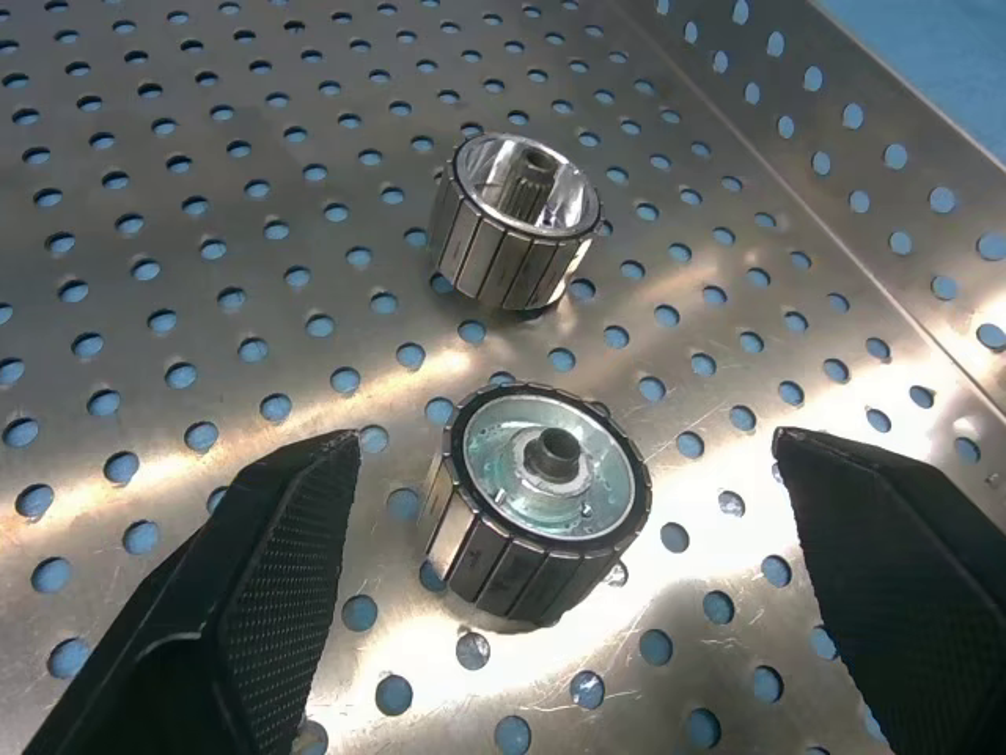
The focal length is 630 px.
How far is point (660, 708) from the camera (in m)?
0.135
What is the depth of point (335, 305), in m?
0.175
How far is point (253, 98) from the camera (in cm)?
20.9
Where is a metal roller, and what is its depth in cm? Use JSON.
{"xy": [483, 243], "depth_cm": 16.0}
